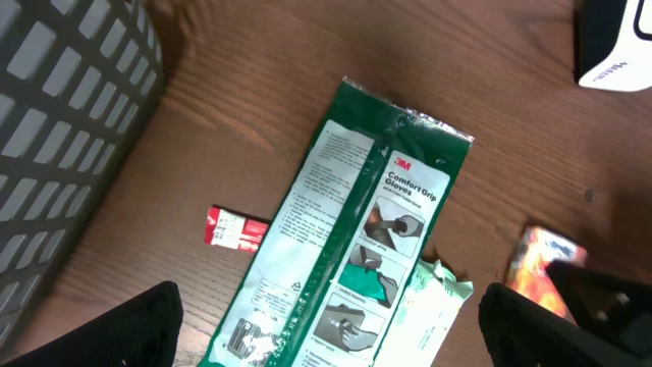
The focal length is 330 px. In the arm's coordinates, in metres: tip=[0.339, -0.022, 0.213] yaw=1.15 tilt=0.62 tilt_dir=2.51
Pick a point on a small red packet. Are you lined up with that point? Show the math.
Small red packet: at (236, 230)
Where the gripper would land, going straight down: (293, 256)
Error right in the image: about -0.051 m
Error up in the image: about 0.022 m
Image right, in the arm's axes = (cos(yaw), sin(yaw)) = (cos(1.15), sin(1.15)) = (0.408, 0.913)
Image up, in the arm's axes = (-sin(yaw), cos(yaw)) = (-0.913, 0.408)
Move = error right * image right + error up * image up = -0.051 * (0.408, 0.913) + 0.022 * (-0.913, 0.408) = (-0.041, -0.038) m
Target = tip + move = (0.339, -0.022) + (-0.041, -0.038) = (0.298, -0.060) m
Length of the move = sqrt((-0.041)^2 + (-0.038)^2) = 0.056 m
Lined up (within 0.02 m)? 0.056 >= 0.02, so no
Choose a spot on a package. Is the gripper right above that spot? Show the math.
Package: at (361, 208)
Where the gripper would land, going straight down: (293, 256)
Error right in the image: about 0.060 m
Error up in the image: about 0.043 m
Image right, in the arm's axes = (cos(yaw), sin(yaw)) = (cos(1.15), sin(1.15)) = (0.408, 0.913)
Image up, in the arm's axes = (-sin(yaw), cos(yaw)) = (-0.913, 0.408)
Move = error right * image right + error up * image up = 0.060 * (0.408, 0.913) + 0.043 * (-0.913, 0.408) = (-0.015, 0.072) m
Target = tip + move = (0.339, -0.022) + (-0.015, 0.072) = (0.324, 0.050) m
Length of the move = sqrt((-0.015)^2 + 0.072^2) = 0.074 m
Lined up (within 0.02 m)? 0.074 >= 0.02, so no
